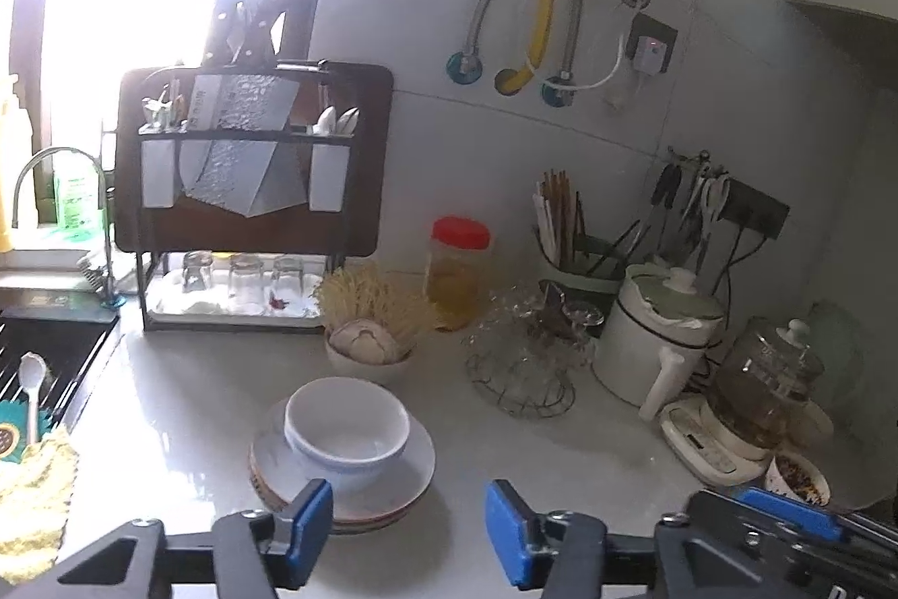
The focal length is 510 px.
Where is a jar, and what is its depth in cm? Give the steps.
Position in the image: (457, 274)
Endpoints: (452, 330), (462, 216)
Apparent size = sqrt((462 - 452)^2 + (330 - 216)^2) = 114 px
Actual size: about 18.5 cm
Depth = focal length * actual size / apparent size = 510 * 18.5 / 114 = 82.8 cm
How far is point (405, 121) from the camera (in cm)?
70.7
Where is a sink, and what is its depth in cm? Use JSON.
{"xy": [8, 369], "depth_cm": 63.2}
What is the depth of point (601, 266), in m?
0.813
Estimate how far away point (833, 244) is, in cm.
90.9
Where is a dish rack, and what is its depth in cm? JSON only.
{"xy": [250, 135], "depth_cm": 54.6}
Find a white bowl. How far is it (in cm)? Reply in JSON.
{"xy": [348, 433], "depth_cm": 52.6}
